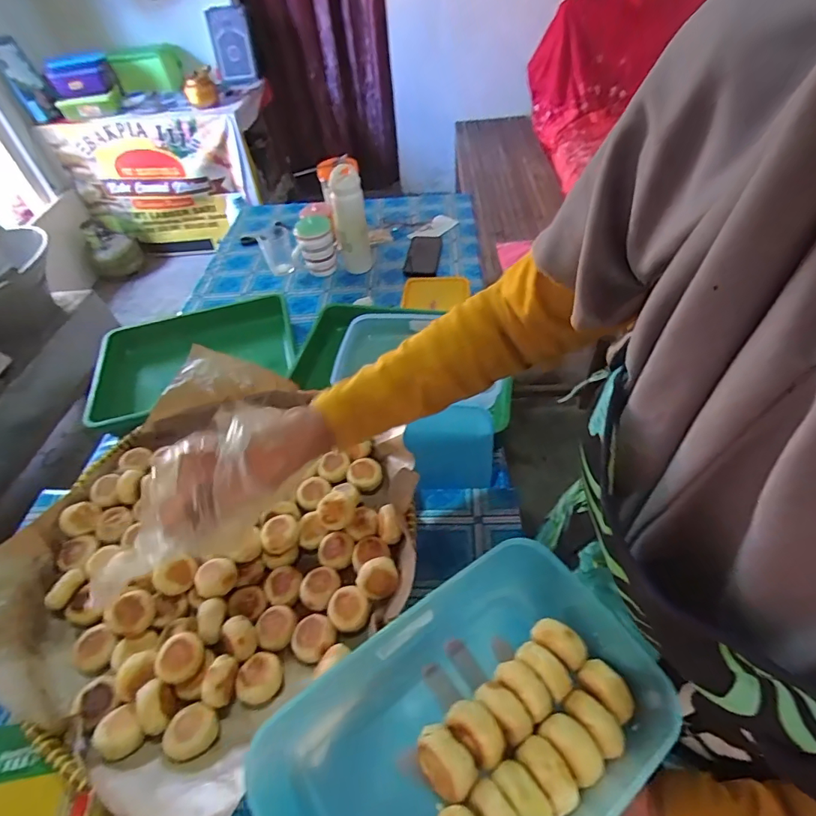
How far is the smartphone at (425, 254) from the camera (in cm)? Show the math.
Edges: (422, 236), (422, 277)
Physical span parallel to the image plane: about 9.9 cm
Span in pixels = 277 - 236 = 41 px
Focal length: about 460 px
Distance from the camera = focal length * physical span / span in pixels = 460 * 9.9 / 41 = 111.1 cm
